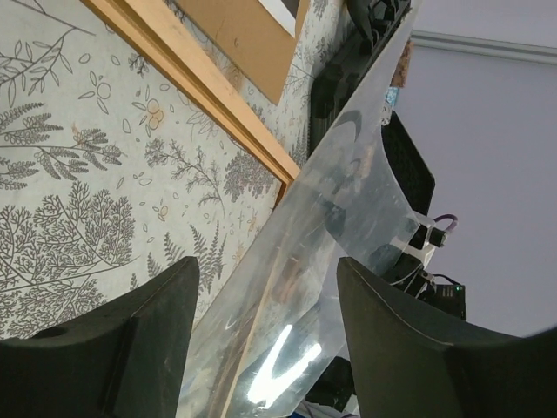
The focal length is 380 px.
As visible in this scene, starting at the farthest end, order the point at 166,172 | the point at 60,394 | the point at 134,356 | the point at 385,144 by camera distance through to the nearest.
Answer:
the point at 385,144
the point at 166,172
the point at 134,356
the point at 60,394

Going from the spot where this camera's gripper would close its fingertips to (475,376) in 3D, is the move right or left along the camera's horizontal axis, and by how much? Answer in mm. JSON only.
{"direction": "right", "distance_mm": 31}

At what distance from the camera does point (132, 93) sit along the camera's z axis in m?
0.199

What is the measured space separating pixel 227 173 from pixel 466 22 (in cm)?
76.7

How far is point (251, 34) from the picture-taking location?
0.283m

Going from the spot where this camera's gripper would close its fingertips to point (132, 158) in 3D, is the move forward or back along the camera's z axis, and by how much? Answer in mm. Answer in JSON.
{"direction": "forward", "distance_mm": 63}

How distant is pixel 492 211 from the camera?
35.40 inches

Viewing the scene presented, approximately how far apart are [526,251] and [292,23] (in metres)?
0.826

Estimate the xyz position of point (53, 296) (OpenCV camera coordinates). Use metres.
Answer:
(-0.115, 0.044, 0.187)

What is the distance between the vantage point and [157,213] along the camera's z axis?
0.249 m

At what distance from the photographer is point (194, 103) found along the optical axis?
9.83 inches

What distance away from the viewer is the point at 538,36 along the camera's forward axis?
0.794m

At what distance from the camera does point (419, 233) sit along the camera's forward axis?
0.513m

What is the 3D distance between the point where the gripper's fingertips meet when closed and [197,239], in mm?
171

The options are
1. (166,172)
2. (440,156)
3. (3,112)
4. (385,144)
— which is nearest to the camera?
(3,112)

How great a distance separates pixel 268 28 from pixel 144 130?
0.501 ft

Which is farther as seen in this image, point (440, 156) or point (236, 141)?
point (440, 156)

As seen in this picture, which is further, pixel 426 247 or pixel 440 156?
pixel 440 156

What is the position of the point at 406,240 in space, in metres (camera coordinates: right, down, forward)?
(0.173, 0.043, 0.506)

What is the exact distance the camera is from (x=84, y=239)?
197 mm

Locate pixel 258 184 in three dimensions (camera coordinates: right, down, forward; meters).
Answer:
(-0.021, -0.026, 0.390)

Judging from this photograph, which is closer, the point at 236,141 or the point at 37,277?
the point at 37,277

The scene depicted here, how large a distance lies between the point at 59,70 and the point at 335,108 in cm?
33.7

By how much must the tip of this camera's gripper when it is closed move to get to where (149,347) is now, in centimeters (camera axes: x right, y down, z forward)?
(-2.7, 1.3, -6.1)

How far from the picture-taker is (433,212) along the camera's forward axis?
94.4 centimetres

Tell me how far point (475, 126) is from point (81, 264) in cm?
94.5

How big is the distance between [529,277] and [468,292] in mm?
136
